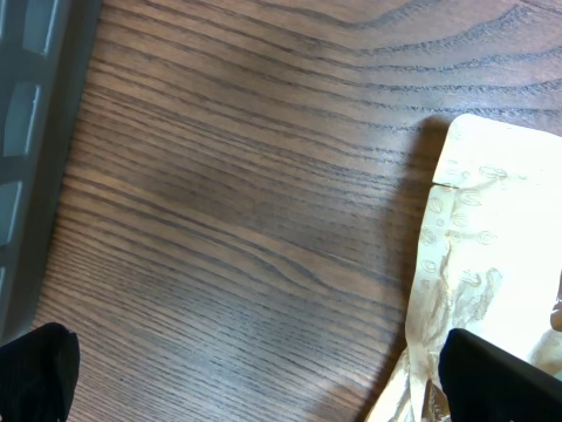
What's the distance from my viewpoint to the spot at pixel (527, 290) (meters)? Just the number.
0.127

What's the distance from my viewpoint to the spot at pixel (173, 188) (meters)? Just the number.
0.177

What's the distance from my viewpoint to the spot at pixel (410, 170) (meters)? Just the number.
0.165

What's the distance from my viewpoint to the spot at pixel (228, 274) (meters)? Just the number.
0.181

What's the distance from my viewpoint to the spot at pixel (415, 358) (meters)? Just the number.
0.152

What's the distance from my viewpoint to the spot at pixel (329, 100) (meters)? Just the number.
0.164

